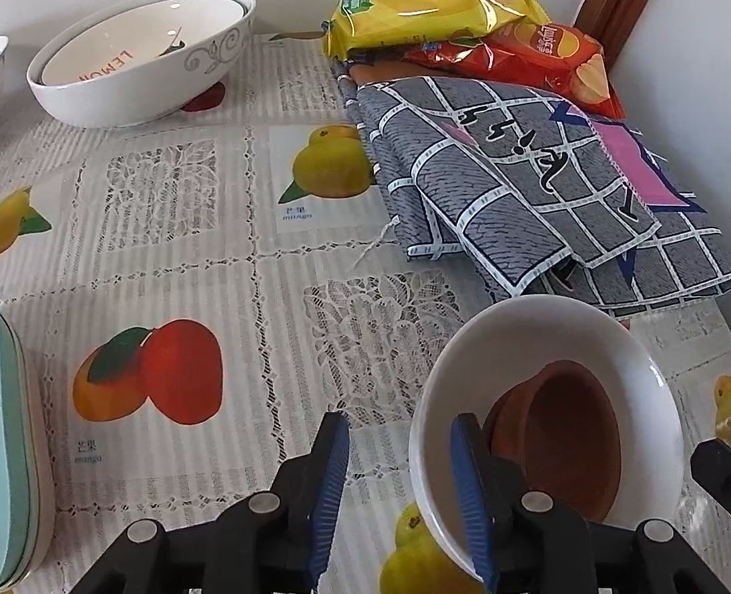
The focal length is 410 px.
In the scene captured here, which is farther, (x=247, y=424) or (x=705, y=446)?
(x=247, y=424)

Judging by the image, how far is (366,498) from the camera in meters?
0.163

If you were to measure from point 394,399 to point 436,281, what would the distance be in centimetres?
7.0

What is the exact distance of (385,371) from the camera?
0.194 m

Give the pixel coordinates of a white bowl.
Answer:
(545, 338)

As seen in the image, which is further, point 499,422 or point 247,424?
point 247,424

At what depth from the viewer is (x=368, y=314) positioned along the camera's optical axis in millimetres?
208

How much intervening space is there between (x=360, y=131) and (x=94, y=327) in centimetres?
20.5

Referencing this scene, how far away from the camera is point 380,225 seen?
23.8cm

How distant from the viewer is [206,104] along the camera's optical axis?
285 mm

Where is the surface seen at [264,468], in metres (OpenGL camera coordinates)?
(-0.045, -0.074, -0.164)

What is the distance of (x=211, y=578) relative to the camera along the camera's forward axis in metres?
0.054

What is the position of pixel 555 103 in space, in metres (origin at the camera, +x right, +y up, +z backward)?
(0.137, 0.147, -0.257)

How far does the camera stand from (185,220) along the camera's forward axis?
223 millimetres

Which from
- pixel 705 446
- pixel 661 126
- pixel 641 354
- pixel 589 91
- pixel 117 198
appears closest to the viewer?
pixel 705 446

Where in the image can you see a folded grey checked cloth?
[526, 191]

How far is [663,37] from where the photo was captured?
331mm

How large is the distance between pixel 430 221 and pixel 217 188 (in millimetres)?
131

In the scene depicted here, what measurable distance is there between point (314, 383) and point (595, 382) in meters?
0.123
